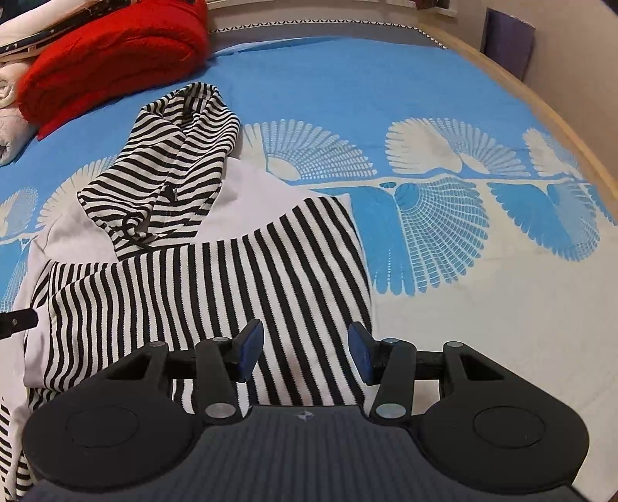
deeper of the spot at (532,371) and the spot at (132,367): The spot at (532,371)
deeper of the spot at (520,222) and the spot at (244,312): The spot at (520,222)
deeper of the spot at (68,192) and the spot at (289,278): The spot at (68,192)
